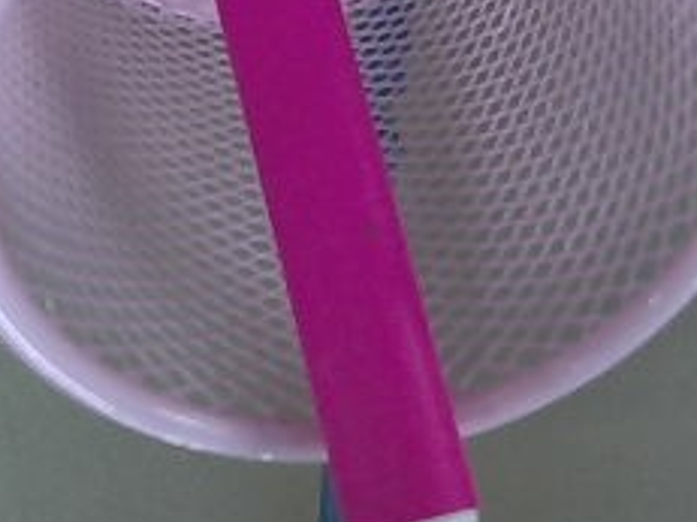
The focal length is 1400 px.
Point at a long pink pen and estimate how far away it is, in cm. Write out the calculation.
Position in the image: (321, 224)
Edge pixels: (267, 212), (390, 181)
Size in pixels = sqrt((390 - 267)**2 + (212 - 181)**2) = 127 px
True size ~ 1.4 cm
Depth = focal length * true size / size in pixels = 1400 * 1.4 / 127 = 15.4 cm
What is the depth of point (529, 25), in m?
0.202
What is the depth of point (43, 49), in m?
0.187
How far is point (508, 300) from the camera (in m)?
0.182
